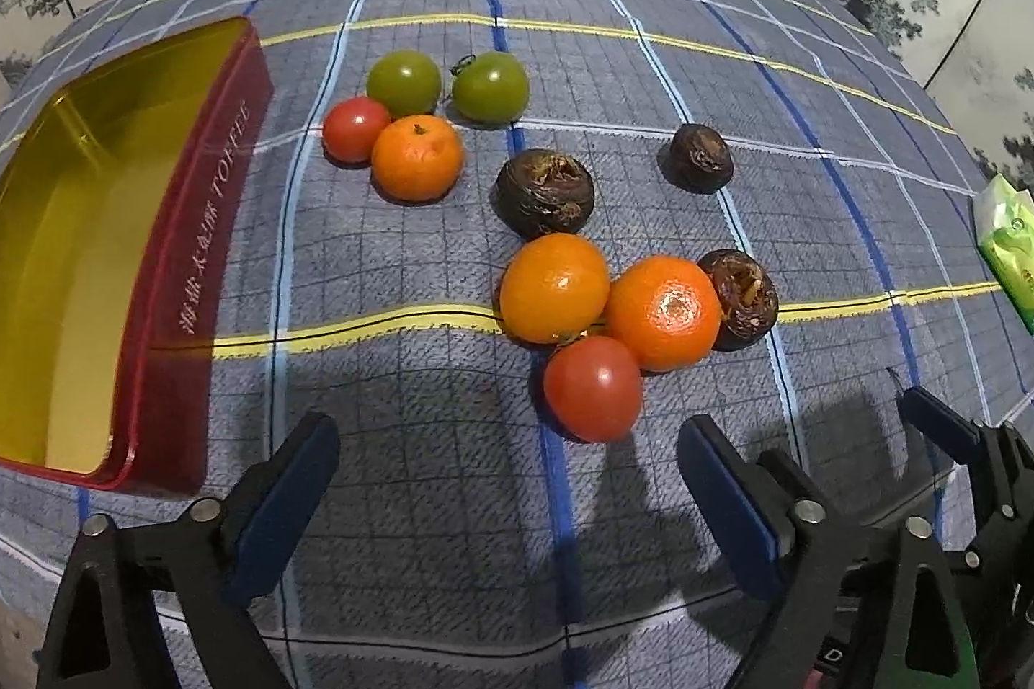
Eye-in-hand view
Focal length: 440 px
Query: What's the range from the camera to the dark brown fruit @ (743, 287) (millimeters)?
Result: Close to 149 mm.
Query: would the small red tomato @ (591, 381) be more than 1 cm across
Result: yep
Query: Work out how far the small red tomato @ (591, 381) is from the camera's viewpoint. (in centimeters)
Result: Roughly 12.3 cm.
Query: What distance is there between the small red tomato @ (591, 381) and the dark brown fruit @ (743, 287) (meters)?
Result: Approximately 0.075 m.
